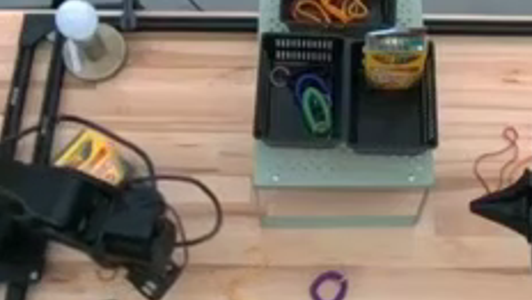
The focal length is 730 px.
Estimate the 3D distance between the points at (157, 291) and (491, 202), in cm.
42.7
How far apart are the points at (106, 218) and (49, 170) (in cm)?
8.6
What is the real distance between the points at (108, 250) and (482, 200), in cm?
43.9
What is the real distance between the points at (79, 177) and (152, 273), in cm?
18.4
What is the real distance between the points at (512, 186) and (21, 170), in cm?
54.7
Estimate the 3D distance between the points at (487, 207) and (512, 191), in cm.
3.5
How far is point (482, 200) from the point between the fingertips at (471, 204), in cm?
1.6
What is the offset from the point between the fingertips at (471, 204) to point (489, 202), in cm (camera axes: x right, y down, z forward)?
2.1, -0.3, -0.6
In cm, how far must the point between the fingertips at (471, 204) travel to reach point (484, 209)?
2.3
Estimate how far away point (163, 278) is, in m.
0.916
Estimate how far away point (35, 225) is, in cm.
78.9
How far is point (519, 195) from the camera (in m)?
0.855
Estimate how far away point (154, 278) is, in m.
0.918
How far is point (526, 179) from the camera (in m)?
0.838
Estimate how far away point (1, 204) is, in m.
0.914
